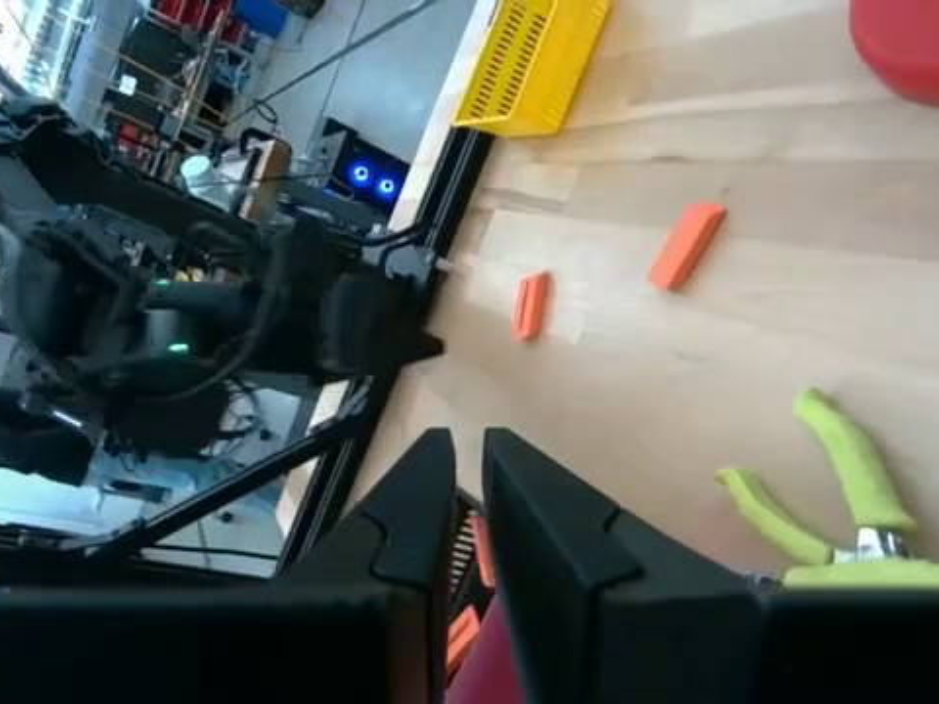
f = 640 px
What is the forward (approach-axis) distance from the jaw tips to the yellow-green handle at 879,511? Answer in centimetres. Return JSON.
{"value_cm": 11.6}
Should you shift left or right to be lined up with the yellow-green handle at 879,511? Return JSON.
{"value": "right"}
